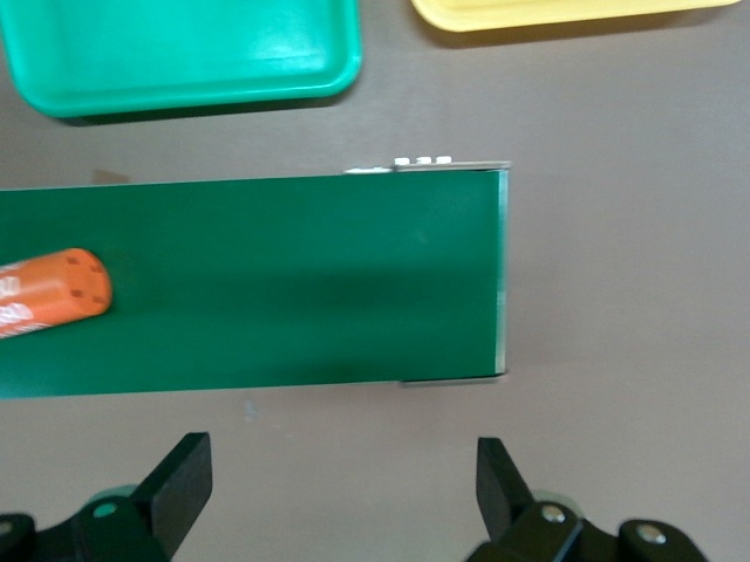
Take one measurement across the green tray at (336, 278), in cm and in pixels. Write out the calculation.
Physical size ≈ 14.6 cm
Edges: (249, 181), (257, 385)
Size in the image = √((257 − 249)² + (385 − 181)²) = 204 px
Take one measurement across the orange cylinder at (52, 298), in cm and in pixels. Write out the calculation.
Physical size ≈ 4.4 cm
Edges: (42, 257), (58, 324)
Size in the image = √((58 − 42)² + (324 − 257)²) = 69 px
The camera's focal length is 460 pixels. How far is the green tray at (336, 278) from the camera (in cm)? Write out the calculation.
Depth = focal length × physical size ÷ size in the image = 460 × 14.6 ÷ 204 = 32.9 cm
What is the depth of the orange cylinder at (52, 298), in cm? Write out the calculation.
Depth = focal length × physical size ÷ size in the image = 460 × 4.4 ÷ 69 = 29.3 cm
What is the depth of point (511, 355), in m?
0.407
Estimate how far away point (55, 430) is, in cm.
41.2
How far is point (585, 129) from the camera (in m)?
0.367
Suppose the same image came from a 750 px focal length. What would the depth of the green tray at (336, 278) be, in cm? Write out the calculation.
Depth = focal length × physical size ÷ size in the image = 750 × 14.6 ÷ 204 = 53.7 cm
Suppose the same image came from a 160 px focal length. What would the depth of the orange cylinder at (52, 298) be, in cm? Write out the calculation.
Depth = focal length × physical size ÷ size in the image = 160 × 4.4 ÷ 69 = 10.2 cm
